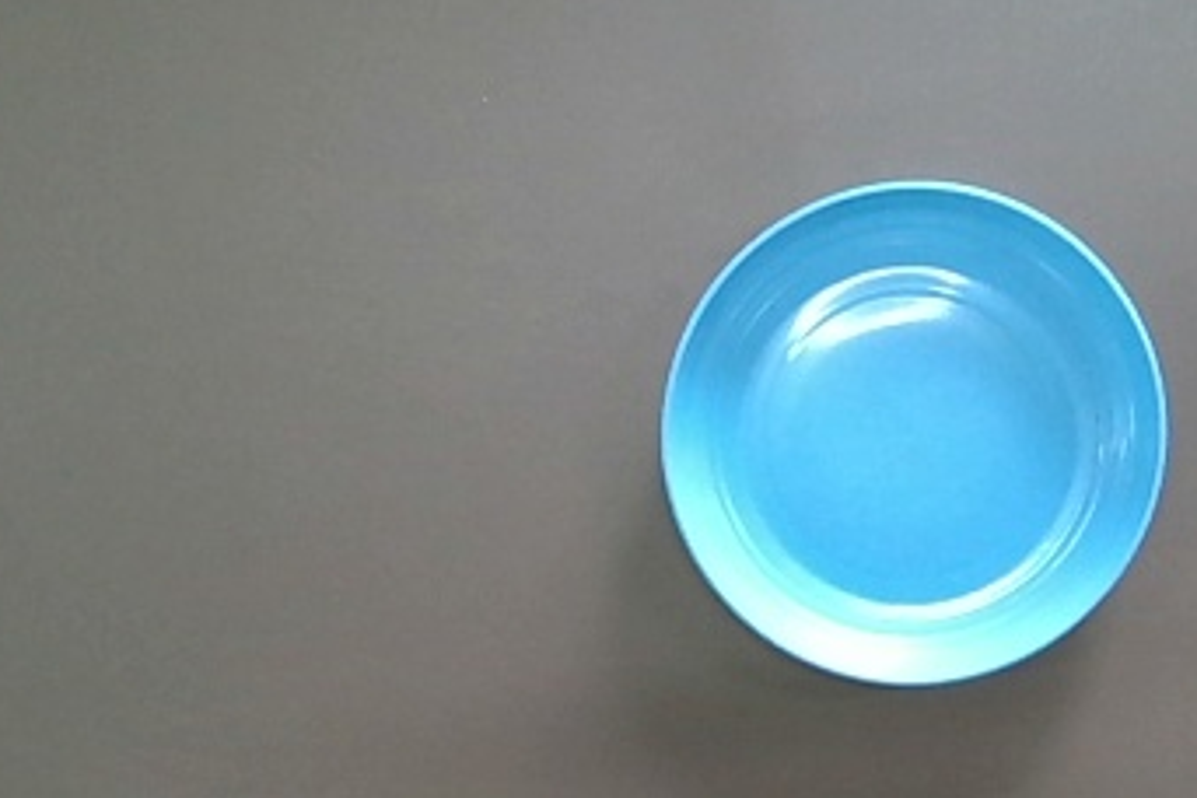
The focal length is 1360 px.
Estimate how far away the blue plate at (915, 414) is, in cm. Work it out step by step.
Physical size: about 19.5 cm
Edges: (736, 610), (1090, 256)
Size in pixels = sqrt((1090 - 736)^2 + (610 - 256)^2) = 501 px
Distance = focal length * physical size / size in pixels = 1360 * 19.5 / 501 = 52.9 cm
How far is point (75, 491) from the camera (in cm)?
56.5
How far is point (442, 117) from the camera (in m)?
0.55
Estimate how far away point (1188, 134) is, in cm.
54.1
